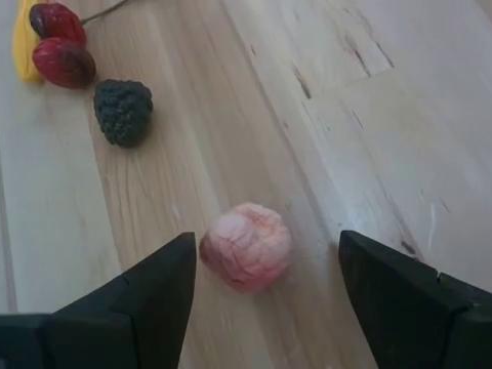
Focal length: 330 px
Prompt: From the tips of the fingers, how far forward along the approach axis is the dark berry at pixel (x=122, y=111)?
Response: 1.4 inches.

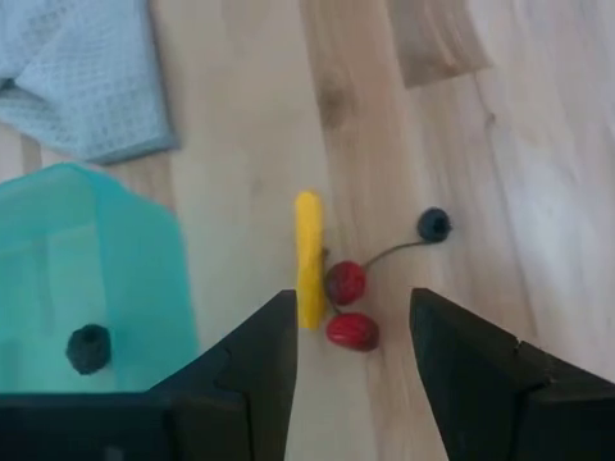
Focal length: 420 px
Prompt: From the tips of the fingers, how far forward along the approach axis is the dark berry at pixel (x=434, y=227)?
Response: 3.1 inches.

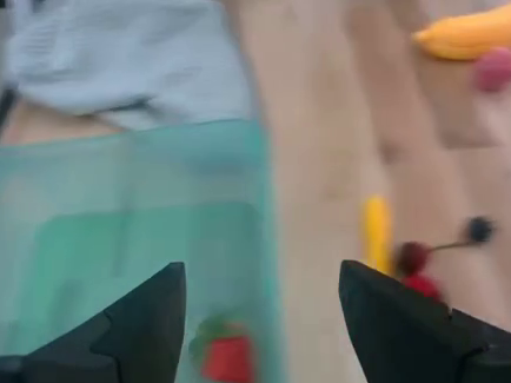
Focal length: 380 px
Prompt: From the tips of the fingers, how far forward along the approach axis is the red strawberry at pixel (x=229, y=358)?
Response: 2.2 inches.

